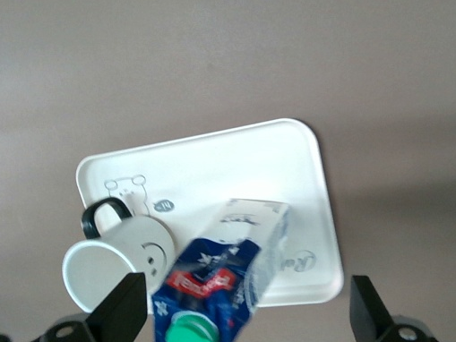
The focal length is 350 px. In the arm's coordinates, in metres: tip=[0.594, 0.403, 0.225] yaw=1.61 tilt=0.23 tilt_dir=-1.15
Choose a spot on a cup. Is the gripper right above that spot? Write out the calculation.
Cup: at (138, 245)
Going straight down, the gripper lands at: (307, 171)
Gap right in the picture ~ -0.176 m
Gap up in the picture ~ -0.075 m
Picture right, in the arm's axes = (cos(yaw), sin(yaw)) = (cos(1.61), sin(1.61)) = (-0.039, 0.999)
Picture up, in the arm's axes = (-sin(yaw), cos(yaw)) = (-0.999, -0.039)
Move = gap right * picture right + gap up * picture up = -0.176 * (-0.039, 0.999) + (-0.075) * (-0.999, -0.039) = (0.082, -0.173) m
Target = tip + move = (0.594, 0.403) + (0.082, -0.173) = (0.676, 0.230) m
Length of the move = sqrt(0.082**2 + (-0.173)**2) = 0.191 m
Lined up (within 0.02 m)? 0.191 >= 0.02, so no
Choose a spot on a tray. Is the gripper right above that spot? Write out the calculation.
Tray: at (177, 181)
Going straight down, the gripper lands at: (307, 171)
Gap right in the picture ~ -0.155 m
Gap up in the picture ~ -0.018 m
Picture right, in the arm's axes = (cos(yaw), sin(yaw)) = (cos(1.61), sin(1.61)) = (-0.039, 0.999)
Picture up, in the arm's axes = (-sin(yaw), cos(yaw)) = (-0.999, -0.039)
Move = gap right * picture right + gap up * picture up = -0.155 * (-0.039, 0.999) + (-0.018) * (-0.999, -0.039) = (0.024, -0.154) m
Target = tip + move = (0.594, 0.403) + (0.024, -0.154) = (0.618, 0.249) m
Length of the move = sqrt(0.024**2 + (-0.154)**2) = 0.156 m
Lined up (within 0.02 m)? 0.156 >= 0.02, so no
